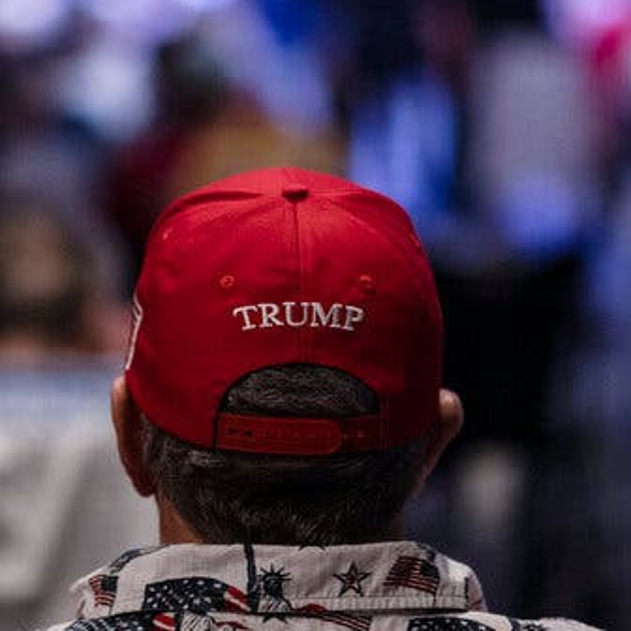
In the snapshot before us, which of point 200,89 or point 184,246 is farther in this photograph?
point 200,89

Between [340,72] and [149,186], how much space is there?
1.16 metres

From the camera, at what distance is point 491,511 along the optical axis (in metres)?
5.83

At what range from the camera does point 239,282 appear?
117cm

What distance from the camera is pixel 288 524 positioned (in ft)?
3.83

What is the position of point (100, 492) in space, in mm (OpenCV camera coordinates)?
(-316, 261, 2655)

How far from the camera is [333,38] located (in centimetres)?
909

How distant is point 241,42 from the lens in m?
10.2

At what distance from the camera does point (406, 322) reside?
1202mm

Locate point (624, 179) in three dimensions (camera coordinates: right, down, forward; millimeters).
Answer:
(2145, -946, 12629)

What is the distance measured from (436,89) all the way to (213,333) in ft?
20.4

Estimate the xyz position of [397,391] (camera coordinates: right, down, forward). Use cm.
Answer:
(5, 5, 119)

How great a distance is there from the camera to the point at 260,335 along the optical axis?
1.16 m

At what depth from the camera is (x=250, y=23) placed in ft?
35.0

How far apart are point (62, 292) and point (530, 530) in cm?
242

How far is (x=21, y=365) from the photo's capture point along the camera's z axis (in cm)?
285

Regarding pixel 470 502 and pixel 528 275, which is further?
pixel 470 502

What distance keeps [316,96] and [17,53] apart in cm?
157

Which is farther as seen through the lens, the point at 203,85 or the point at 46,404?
the point at 203,85

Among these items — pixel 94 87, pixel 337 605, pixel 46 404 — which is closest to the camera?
pixel 337 605

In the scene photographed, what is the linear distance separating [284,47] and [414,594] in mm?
9176

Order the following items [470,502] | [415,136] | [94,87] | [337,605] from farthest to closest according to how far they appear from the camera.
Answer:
[94,87], [415,136], [470,502], [337,605]
